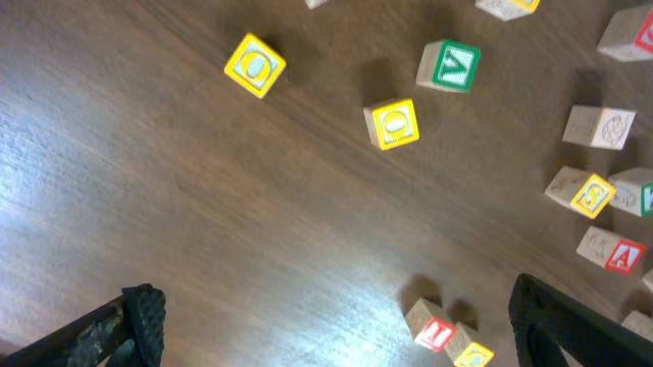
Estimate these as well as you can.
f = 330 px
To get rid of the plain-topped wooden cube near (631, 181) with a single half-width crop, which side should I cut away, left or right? Right.
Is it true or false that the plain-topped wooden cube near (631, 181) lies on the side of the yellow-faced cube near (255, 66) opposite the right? False.
